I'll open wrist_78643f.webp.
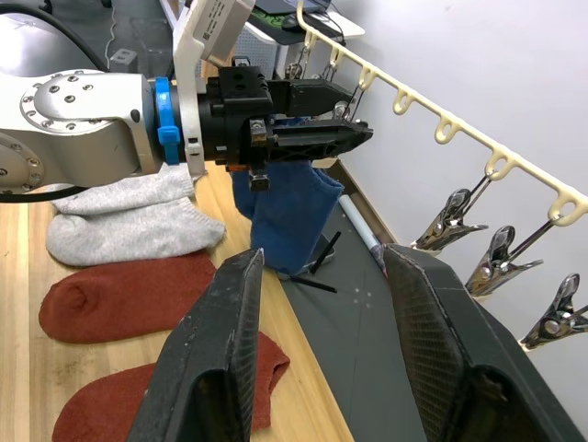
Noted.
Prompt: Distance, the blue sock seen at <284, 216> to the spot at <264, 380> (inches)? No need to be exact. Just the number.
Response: 6

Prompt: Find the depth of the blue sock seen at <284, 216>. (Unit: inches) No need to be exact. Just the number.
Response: 14

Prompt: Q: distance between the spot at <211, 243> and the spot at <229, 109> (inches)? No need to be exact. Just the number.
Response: 9

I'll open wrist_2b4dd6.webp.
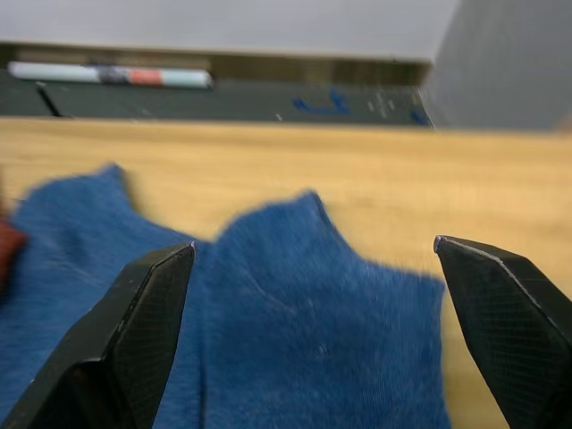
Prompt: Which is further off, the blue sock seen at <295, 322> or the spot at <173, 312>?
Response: blue sock seen at <295, 322>

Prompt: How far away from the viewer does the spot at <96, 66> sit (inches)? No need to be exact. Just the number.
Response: 41

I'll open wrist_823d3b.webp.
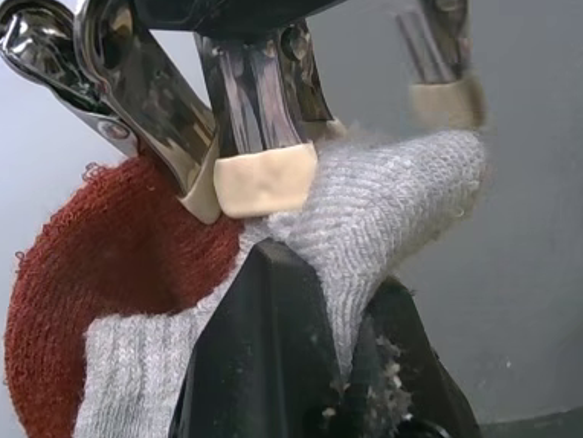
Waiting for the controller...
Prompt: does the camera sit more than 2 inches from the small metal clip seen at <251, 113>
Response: yes

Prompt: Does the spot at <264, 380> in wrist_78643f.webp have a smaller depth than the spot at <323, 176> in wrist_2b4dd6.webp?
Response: no

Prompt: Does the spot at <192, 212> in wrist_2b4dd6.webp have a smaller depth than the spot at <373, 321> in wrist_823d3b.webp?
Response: no

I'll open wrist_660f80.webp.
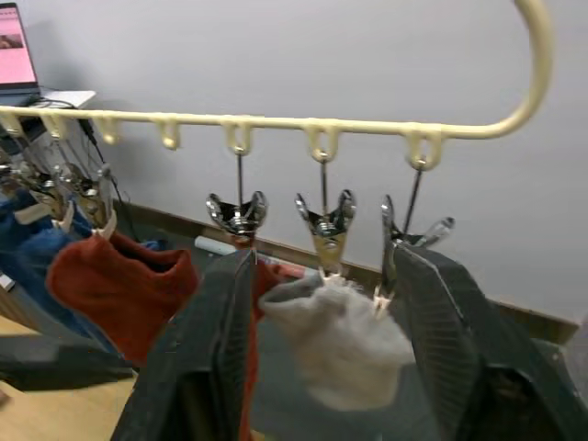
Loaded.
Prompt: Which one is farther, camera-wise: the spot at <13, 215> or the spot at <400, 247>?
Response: spot at <13, 215>

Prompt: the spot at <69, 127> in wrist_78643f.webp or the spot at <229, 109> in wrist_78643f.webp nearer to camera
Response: spot at <69, 127> in wrist_78643f.webp

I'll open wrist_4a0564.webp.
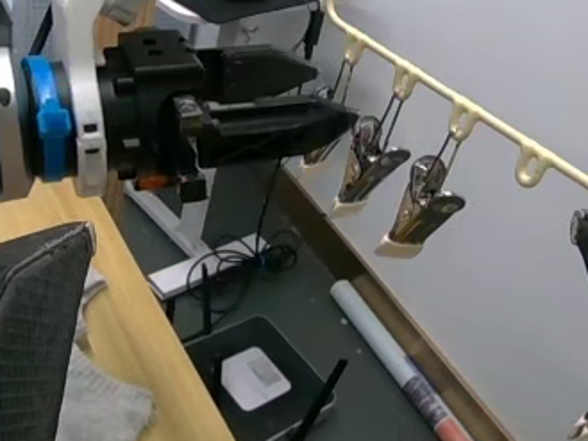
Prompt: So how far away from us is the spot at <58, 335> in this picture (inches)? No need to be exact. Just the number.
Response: 4

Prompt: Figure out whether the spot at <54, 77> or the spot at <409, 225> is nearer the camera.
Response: spot at <54, 77>

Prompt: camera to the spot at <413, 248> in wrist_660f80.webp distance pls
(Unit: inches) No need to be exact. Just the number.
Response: 4

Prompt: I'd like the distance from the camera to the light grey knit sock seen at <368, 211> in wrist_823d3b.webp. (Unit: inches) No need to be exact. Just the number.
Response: 3

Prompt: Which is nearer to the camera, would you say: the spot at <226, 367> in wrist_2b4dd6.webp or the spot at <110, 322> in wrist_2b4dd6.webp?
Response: spot at <110, 322> in wrist_2b4dd6.webp

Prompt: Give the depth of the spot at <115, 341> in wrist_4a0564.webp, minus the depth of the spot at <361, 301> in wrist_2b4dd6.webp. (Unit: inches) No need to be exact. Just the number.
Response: 13

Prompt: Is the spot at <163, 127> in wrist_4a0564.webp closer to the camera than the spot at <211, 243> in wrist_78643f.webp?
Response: yes

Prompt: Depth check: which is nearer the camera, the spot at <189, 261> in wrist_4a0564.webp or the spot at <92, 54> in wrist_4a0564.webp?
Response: spot at <92, 54> in wrist_4a0564.webp

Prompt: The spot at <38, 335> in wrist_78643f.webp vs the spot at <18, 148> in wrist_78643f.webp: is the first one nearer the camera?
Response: no

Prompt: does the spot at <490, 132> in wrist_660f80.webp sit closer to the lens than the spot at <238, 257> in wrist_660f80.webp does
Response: no

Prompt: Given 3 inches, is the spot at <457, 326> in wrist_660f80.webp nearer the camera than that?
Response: yes

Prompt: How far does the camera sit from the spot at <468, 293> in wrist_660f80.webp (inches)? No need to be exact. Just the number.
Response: 3

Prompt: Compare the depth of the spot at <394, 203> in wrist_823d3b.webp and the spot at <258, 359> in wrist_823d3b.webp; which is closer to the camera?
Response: spot at <258, 359> in wrist_823d3b.webp

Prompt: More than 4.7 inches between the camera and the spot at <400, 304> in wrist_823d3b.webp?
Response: no

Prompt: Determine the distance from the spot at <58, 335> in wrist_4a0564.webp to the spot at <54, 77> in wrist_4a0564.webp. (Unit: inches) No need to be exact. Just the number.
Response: 8

